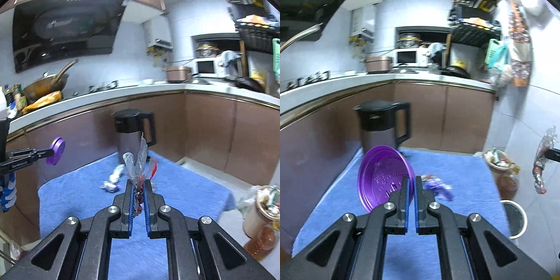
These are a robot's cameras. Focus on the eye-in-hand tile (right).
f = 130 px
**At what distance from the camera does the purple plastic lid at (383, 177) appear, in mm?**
154 millimetres

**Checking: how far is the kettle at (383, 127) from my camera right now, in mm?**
422 millimetres

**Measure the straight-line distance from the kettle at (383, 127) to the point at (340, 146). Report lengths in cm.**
19.3 centimetres

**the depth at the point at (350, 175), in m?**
0.432 metres

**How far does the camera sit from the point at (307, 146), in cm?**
26.4 centimetres

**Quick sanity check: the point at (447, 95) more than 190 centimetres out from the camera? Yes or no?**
no

